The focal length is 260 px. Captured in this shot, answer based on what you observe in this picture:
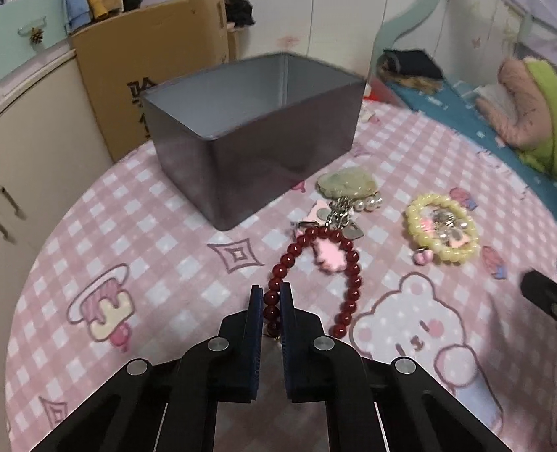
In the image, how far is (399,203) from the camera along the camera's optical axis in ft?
0.60

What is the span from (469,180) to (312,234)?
0.19m

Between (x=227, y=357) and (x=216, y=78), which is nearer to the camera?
(x=227, y=357)

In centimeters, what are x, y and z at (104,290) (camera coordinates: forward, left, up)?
(13.1, 10.8, -3.9)

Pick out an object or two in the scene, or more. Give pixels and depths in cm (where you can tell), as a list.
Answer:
- pale green pendant (347,182): 18.1 cm
- small pink charm (331,257): 14.8 cm
- dark red bead bracelet (318,284)
- table (148,213): 16.9 cm
- grey open box (257,129): 12.5 cm

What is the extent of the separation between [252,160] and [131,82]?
2.501 ft

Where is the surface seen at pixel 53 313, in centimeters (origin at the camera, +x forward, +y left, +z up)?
(11.6, 14.8, -5.7)

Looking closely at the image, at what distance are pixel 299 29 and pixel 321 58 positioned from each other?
0.22m

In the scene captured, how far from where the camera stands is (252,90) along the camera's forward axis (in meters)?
0.22

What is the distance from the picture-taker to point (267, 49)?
1191 mm

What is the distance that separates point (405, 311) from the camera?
13.3 cm

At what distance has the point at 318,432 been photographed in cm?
9.4

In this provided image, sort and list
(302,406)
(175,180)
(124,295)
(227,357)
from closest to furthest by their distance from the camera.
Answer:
(227,357), (302,406), (124,295), (175,180)

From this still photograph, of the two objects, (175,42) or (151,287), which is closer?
(151,287)

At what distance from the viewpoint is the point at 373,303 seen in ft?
0.45

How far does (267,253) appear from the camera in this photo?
0.15 meters

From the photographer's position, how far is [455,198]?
0.19 meters

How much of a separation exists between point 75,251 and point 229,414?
0.15 m
